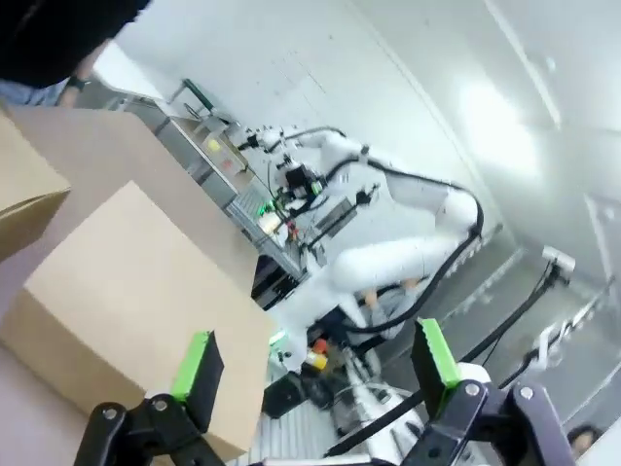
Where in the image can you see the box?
(126, 291)

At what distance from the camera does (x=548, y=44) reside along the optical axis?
150.2cm

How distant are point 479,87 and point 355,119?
4.149 feet

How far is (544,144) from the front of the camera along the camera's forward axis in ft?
7.187

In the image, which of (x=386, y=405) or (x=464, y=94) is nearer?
(x=386, y=405)

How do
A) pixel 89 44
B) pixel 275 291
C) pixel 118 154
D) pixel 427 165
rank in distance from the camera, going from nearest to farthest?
1. pixel 89 44
2. pixel 118 154
3. pixel 275 291
4. pixel 427 165

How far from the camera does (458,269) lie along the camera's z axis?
12.571 ft

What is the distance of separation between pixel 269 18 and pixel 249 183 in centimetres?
198.4

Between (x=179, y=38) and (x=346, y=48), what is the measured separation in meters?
1.624

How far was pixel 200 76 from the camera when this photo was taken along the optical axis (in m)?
3.099

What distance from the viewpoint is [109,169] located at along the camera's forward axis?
581mm

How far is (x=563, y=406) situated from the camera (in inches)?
75.37

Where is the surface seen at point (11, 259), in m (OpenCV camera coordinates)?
(-0.308, 0.025, 0.268)

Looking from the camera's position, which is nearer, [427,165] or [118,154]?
[118,154]

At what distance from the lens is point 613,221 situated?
190.1 centimetres

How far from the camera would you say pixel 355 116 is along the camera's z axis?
10.884 feet

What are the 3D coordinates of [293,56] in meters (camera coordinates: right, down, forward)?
(-0.164, -1.703, 3.123)

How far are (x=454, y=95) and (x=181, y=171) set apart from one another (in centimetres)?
277.6
